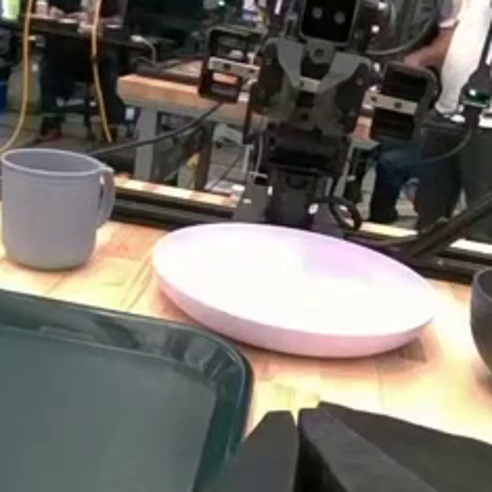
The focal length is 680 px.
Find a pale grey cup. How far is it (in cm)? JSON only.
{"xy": [57, 187], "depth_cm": 57.4}
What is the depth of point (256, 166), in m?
0.740
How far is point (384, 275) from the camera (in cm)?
66.9
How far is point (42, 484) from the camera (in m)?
0.350
